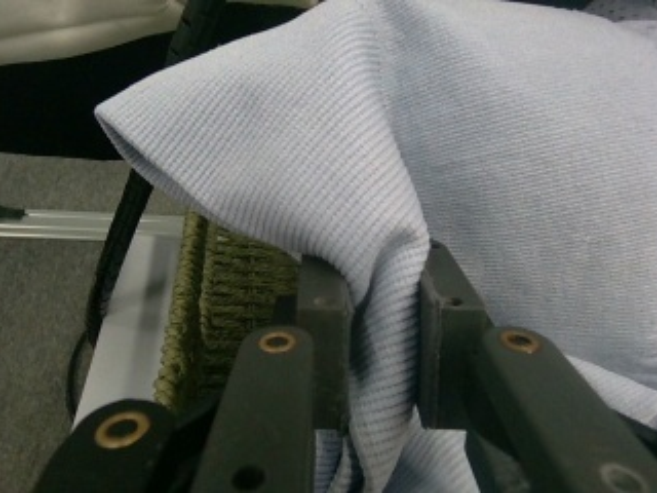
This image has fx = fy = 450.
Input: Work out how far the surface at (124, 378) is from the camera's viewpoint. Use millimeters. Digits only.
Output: 245
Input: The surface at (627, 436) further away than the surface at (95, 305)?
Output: No
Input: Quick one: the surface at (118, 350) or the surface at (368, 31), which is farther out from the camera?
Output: surface at (118, 350)
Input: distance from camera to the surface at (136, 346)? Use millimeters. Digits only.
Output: 258
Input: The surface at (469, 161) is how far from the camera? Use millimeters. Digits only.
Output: 106
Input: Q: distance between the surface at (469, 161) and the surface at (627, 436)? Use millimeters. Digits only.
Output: 69
